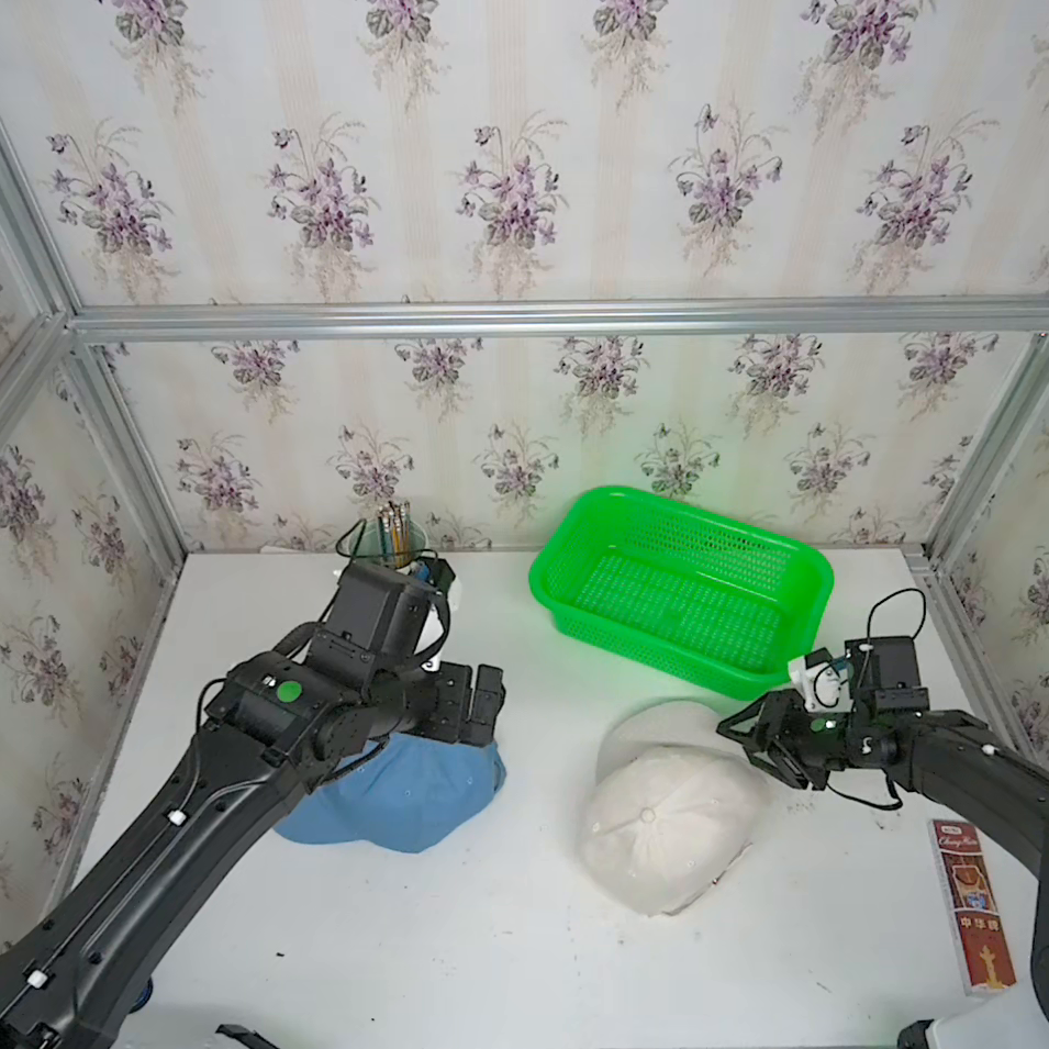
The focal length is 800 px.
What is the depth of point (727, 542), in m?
1.16
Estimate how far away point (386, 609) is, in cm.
53.9
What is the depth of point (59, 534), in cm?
96.7
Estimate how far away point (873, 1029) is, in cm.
81.1
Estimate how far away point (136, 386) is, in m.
1.06
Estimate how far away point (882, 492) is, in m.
1.21
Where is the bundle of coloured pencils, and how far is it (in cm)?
(394, 520), 102.2 cm
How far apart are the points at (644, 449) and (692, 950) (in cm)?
66.7
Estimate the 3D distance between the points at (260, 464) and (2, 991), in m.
0.87
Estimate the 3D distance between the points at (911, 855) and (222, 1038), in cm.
73.6
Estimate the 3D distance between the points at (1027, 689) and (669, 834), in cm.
62.4
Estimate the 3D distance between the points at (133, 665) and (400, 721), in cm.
71.7
